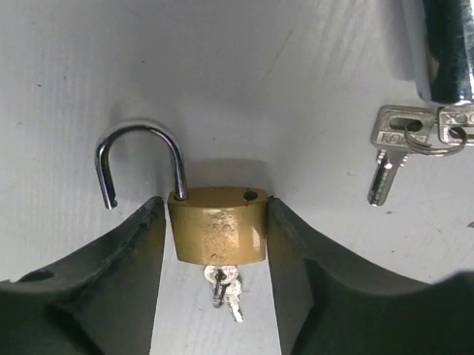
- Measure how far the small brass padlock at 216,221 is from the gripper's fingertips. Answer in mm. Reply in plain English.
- The gap from the gripper tips to the small brass padlock at 216,221 is around 12 millimetres.
